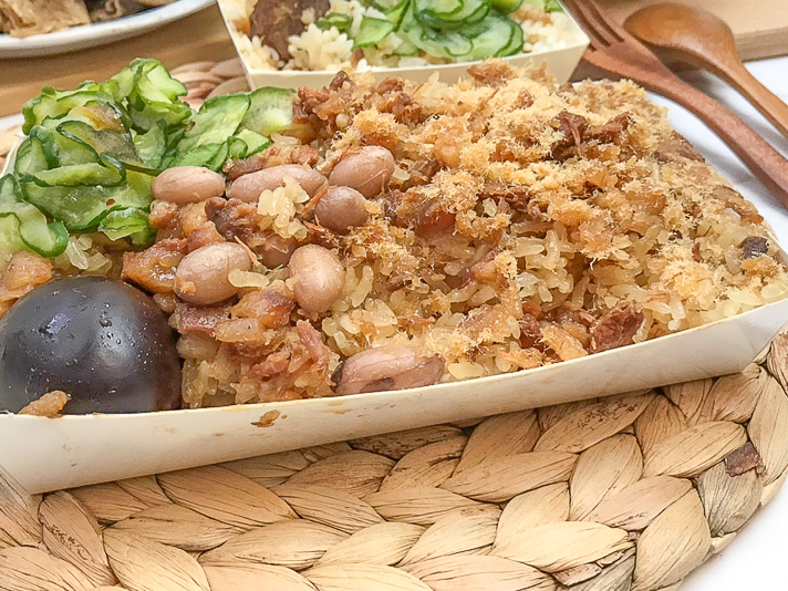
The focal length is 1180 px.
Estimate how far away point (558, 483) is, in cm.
24.5
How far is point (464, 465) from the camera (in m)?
0.249
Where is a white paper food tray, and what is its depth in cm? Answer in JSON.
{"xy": [329, 415], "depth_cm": 23.7}
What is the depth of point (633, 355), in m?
0.244
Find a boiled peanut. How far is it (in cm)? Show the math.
Pixel: (275, 180)
Endpoints: (229, 188), (321, 174)
Size in the image = sqrt((321 - 229)**2 + (188 - 174)**2) = 93 px
Physical size ~ 2.1 cm
Distance from the camera = focal length * physical size / size in the image = 1180 * 2.1 / 93 = 26.6 cm
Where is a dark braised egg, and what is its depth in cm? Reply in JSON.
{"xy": [84, 350], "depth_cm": 23.4}
